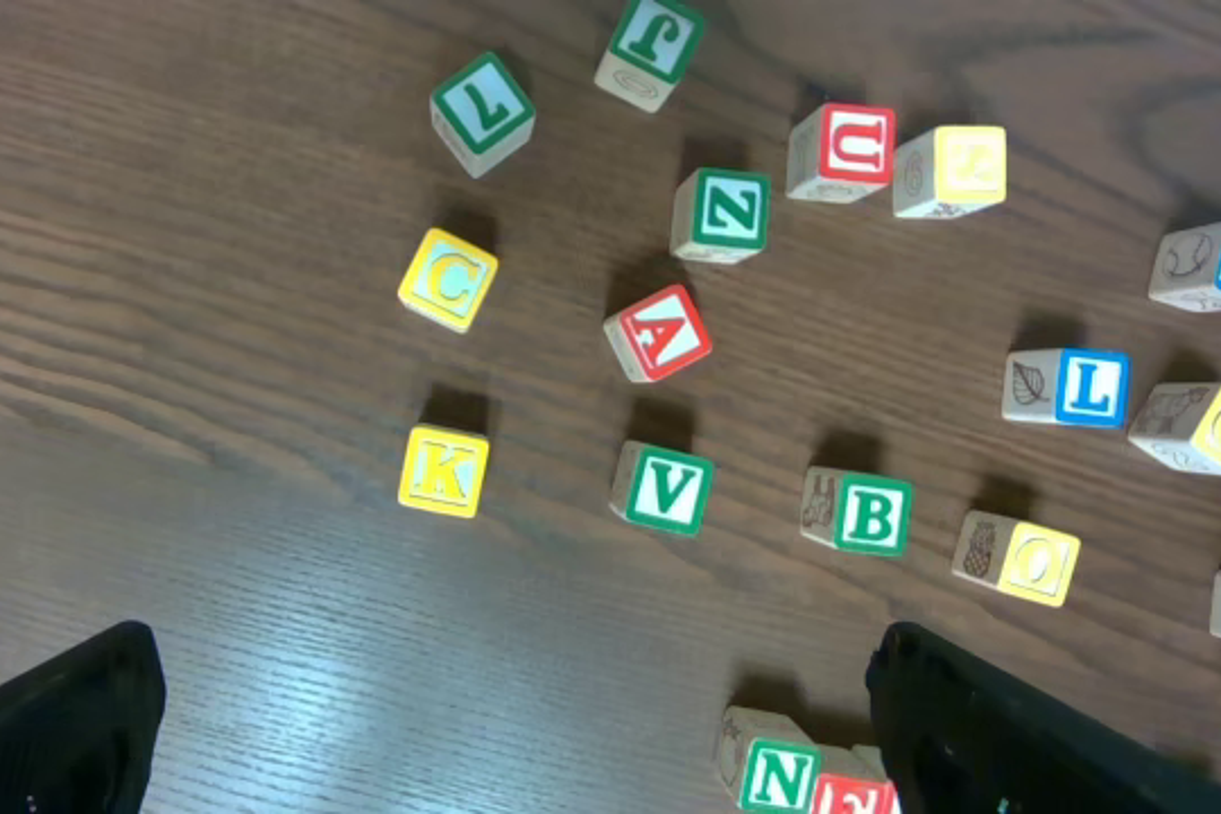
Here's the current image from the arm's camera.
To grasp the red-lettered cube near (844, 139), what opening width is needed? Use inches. I'd say 1.5 in.
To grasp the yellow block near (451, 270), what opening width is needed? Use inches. I'd say 1.2 in.
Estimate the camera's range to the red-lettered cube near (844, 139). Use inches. Somewhere near 11.3 in.
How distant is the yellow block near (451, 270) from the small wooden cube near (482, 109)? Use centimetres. 6.2 cm or so.
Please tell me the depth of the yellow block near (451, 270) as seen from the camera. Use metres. I'd say 0.276 m.
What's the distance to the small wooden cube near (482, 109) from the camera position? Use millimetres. Somewhere near 276 mm.
